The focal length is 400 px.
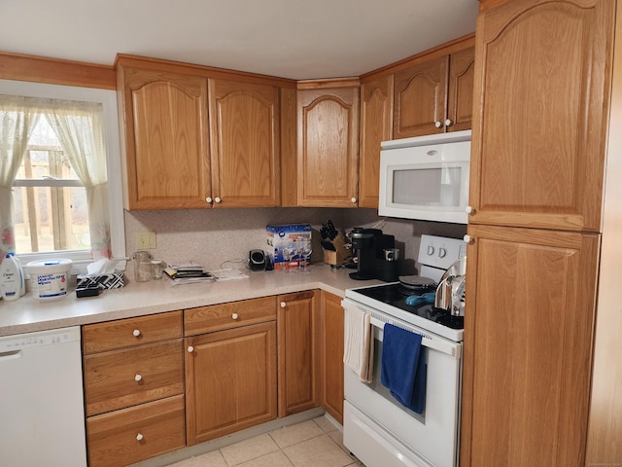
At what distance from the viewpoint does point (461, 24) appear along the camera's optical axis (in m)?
1.71

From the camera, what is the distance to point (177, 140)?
2.25 metres

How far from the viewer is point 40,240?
7.47 ft

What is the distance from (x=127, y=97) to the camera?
212 centimetres

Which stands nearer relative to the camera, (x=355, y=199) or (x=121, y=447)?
(x=121, y=447)

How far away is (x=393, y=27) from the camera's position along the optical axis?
1747mm

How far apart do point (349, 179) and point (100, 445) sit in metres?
1.92

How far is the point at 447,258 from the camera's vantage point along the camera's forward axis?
2.18 metres

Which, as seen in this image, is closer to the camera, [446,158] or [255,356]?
[446,158]

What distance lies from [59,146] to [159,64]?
0.74 metres

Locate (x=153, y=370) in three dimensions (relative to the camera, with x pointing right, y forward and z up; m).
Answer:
(-0.78, 1.99, -0.67)

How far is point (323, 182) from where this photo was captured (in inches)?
102

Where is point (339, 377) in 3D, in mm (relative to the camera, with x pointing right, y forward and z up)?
(163, 2307, -817)

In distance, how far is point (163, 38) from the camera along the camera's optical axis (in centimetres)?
185

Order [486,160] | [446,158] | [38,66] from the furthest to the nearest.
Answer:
1. [38,66]
2. [446,158]
3. [486,160]

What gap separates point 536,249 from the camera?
1.27 m

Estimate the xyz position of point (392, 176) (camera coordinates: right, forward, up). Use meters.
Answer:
(0.42, 2.07, 0.29)

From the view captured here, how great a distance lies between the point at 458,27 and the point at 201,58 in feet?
4.19

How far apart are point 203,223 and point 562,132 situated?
2086 mm

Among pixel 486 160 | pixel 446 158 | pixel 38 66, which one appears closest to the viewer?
pixel 486 160

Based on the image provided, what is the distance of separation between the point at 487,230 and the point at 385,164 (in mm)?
780

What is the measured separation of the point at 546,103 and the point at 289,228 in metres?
1.80

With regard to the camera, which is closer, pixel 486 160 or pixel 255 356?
pixel 486 160
